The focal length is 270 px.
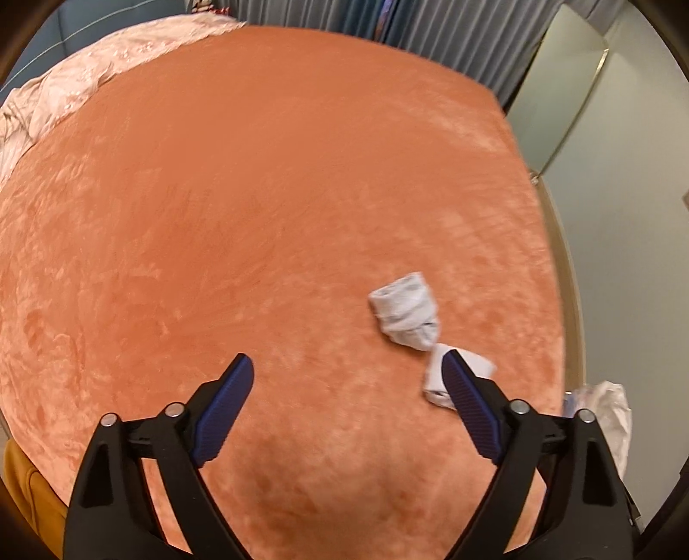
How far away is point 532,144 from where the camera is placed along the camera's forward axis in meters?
1.410

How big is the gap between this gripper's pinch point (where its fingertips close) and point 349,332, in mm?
116

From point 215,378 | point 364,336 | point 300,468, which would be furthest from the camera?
point 364,336

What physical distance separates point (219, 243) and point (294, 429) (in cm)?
20.1

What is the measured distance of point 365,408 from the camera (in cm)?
21.4

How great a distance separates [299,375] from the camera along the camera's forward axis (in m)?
0.218

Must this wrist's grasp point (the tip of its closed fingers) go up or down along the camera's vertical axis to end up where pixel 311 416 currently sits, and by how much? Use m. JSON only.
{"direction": "down", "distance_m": 0.081}

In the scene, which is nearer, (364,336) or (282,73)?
(364,336)

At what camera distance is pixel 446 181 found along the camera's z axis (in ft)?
1.284

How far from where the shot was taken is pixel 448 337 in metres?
0.262

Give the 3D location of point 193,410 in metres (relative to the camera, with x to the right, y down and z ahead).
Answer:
(-0.051, 0.043, 0.070)

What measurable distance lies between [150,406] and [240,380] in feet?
0.550

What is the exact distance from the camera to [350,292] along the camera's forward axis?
0.266 meters

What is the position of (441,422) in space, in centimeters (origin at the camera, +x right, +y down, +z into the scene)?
(9.2, 13.7, 21.7)

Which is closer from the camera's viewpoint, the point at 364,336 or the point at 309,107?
the point at 364,336

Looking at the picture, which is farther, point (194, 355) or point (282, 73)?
point (282, 73)

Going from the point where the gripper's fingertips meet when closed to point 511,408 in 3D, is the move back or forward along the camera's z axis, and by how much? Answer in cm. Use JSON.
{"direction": "back", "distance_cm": 6.4}

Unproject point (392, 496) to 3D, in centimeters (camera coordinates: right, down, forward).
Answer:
(4.1, 19.3, 17.5)

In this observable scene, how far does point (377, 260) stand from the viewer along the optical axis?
292 millimetres

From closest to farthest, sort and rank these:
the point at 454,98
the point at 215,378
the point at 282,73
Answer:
1. the point at 215,378
2. the point at 282,73
3. the point at 454,98

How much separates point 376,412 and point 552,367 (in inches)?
10.44

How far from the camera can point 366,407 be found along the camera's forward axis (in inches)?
8.44

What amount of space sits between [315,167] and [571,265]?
1493 millimetres

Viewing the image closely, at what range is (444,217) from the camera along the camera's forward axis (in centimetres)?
34.7

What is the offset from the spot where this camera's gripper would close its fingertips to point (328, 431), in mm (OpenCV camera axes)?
(-14, 94, 68)

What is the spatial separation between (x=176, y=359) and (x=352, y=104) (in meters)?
0.543

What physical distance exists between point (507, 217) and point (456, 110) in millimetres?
417
